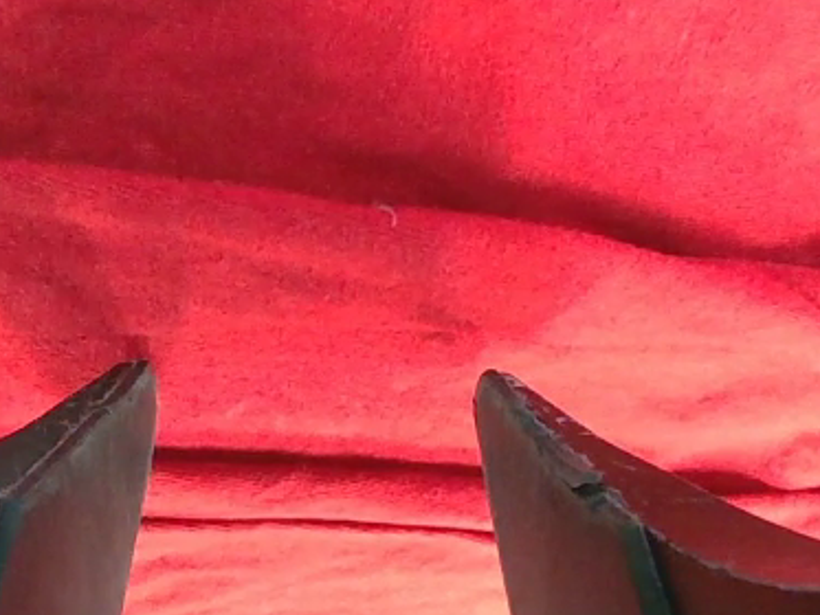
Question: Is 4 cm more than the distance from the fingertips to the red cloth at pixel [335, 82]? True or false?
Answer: false

